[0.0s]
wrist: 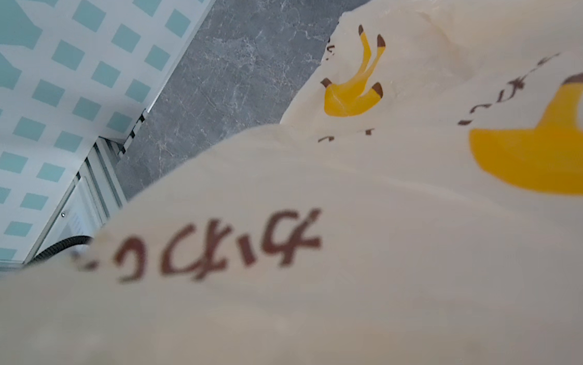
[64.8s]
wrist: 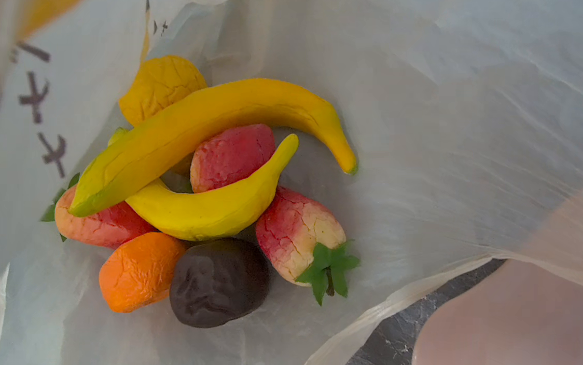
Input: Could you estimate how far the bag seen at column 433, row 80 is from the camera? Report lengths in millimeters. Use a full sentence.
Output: The photo places the bag seen at column 433, row 80 at a depth of 253mm.
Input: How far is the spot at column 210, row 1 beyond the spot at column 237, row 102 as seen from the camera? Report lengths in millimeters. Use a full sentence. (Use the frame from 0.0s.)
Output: Behind the spot at column 237, row 102, at a greater camera distance, sits the spot at column 210, row 1, by 112mm.
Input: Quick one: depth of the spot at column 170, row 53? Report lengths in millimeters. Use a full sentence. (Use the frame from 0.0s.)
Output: The spot at column 170, row 53 is at a depth of 605mm.
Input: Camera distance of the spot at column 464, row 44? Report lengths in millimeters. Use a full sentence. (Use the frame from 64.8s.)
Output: The spot at column 464, row 44 lies at roughly 253mm from the camera.
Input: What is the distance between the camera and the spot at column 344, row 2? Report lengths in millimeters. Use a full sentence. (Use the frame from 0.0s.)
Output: In camera coordinates, the spot at column 344, row 2 has a depth of 366mm.
